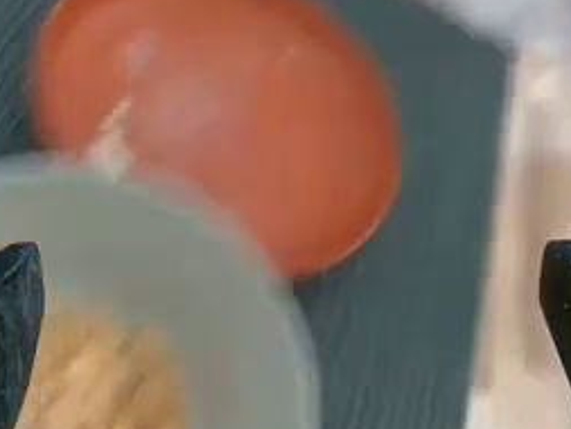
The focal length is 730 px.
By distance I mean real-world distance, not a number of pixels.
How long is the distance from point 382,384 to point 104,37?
0.231 m

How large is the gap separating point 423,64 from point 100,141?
0.252 metres

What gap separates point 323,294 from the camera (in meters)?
0.386

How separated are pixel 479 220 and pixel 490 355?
0.087m

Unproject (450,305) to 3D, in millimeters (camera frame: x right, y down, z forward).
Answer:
(90, 50, 421)

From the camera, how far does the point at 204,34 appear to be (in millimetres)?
418

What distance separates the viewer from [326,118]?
16.89 inches

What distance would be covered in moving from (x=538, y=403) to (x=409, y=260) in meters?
0.102

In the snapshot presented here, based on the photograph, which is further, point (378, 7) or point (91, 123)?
point (378, 7)

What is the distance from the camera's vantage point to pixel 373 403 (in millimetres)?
371

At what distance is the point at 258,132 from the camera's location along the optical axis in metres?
0.408

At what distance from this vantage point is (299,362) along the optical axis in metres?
0.294

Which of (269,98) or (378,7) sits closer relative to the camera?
(269,98)

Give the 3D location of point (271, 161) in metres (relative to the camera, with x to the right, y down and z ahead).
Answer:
(-0.008, -0.030, 0.403)

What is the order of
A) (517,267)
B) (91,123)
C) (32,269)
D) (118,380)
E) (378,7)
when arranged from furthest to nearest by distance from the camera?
(378,7), (517,267), (91,123), (118,380), (32,269)

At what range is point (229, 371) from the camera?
0.310 metres

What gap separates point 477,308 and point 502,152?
0.417ft

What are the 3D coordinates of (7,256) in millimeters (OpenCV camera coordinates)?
(-39, 6, 100)

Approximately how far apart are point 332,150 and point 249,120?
0.168 feet

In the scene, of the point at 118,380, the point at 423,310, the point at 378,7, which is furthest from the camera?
the point at 378,7

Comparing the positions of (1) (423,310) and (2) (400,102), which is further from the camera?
(2) (400,102)

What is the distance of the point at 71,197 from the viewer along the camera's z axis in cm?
28.2

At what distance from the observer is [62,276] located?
0.965 ft
